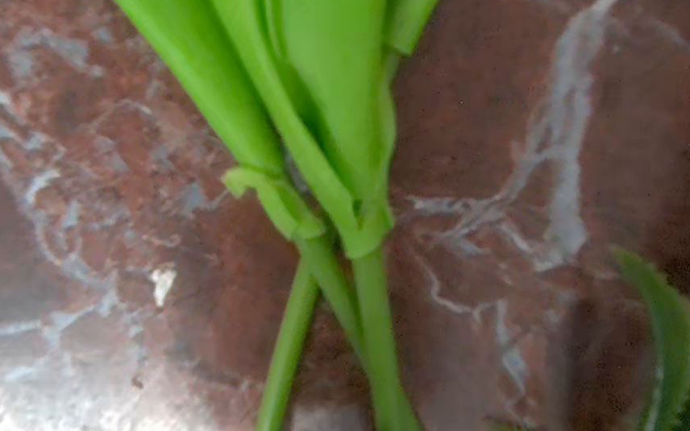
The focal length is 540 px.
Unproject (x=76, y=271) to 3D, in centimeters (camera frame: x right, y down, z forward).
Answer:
(-4.7, 0.9, 9.5)

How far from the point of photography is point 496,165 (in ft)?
0.313

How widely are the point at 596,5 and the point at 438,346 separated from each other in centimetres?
6.2

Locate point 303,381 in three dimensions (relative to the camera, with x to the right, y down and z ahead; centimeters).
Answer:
(-0.8, 2.8, 10.4)

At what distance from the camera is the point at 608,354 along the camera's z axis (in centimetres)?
10.6

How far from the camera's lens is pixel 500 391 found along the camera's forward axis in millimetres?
107

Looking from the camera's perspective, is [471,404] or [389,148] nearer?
[389,148]

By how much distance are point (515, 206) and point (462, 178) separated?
0.011 m

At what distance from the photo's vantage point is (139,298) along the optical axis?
0.097 m

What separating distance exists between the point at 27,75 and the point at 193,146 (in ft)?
0.096

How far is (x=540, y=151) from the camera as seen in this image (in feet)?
0.312

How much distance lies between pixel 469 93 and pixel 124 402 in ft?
0.266

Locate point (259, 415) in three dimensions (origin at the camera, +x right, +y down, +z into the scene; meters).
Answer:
(-0.016, 0.034, 0.104)

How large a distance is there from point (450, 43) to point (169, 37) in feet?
0.148

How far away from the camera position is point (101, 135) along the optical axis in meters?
0.089

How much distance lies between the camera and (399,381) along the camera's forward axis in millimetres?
103

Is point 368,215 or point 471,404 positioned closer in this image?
point 368,215

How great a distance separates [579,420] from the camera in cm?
11.0

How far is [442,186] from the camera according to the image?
0.096 meters
